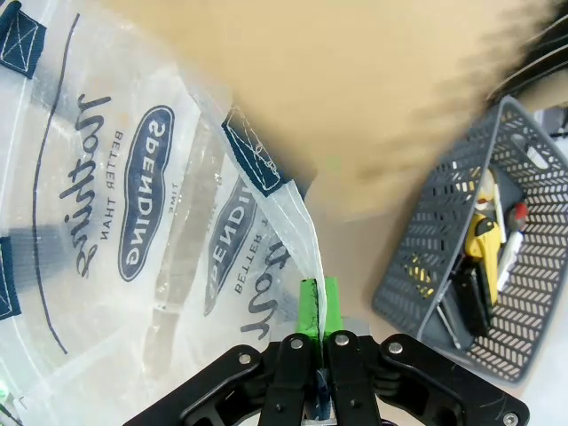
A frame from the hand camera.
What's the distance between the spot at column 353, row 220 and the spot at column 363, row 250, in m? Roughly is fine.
Close to 0.03 m.
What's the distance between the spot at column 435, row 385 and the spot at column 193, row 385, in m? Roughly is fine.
Close to 0.07 m.
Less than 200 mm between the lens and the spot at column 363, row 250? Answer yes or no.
No.
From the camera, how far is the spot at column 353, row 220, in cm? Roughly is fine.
Somewhere near 34 cm.
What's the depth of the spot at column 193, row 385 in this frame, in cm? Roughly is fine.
8 cm.
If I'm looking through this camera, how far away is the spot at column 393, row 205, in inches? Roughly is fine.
The depth is 13 in.
